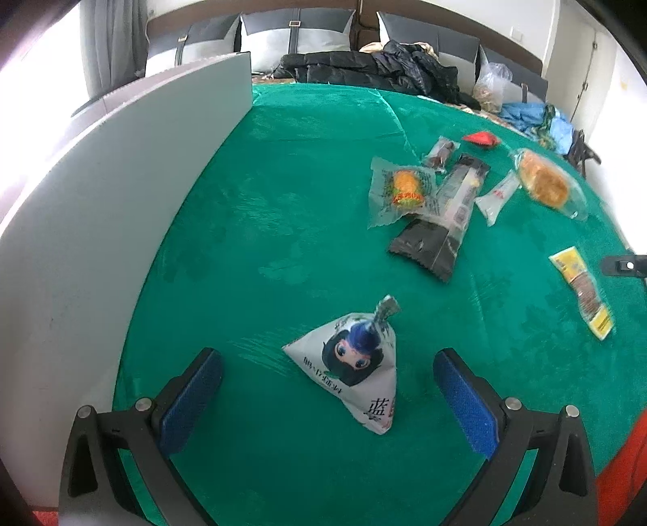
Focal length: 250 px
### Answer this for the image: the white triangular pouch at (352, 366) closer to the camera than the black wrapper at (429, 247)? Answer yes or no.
Yes

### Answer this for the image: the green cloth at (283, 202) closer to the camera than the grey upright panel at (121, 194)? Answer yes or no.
No

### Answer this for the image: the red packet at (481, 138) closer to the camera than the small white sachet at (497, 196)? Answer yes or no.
No

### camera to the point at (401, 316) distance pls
Roughly 12.9 centimetres

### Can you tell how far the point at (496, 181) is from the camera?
Roughly 23.3 centimetres

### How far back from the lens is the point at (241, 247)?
Roughly 14.9 centimetres

